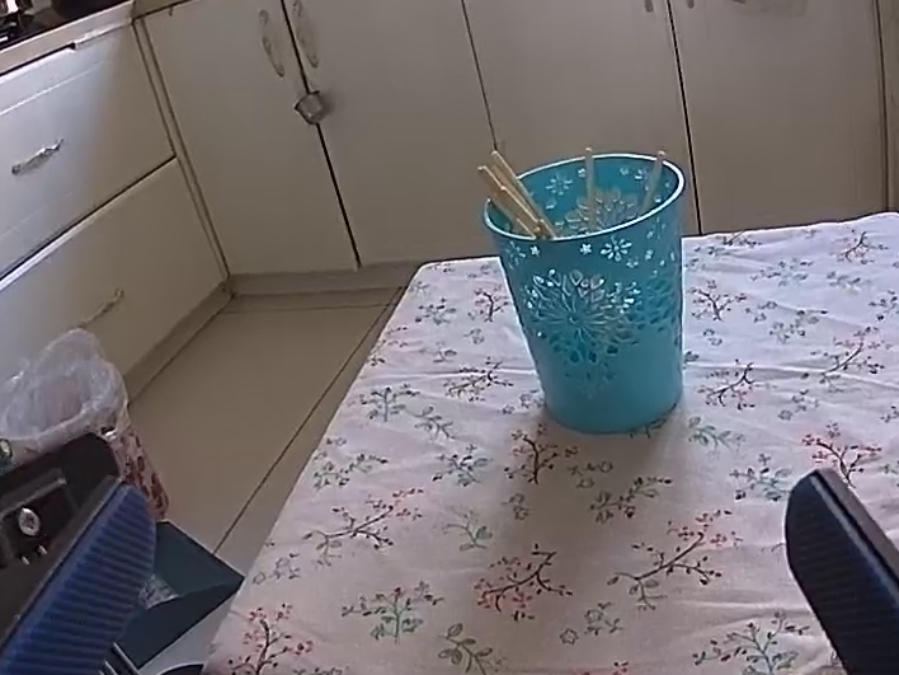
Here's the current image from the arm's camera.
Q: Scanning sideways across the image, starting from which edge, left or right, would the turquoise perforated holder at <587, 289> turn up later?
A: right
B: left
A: B
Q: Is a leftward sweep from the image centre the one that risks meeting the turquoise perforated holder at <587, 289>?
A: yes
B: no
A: B
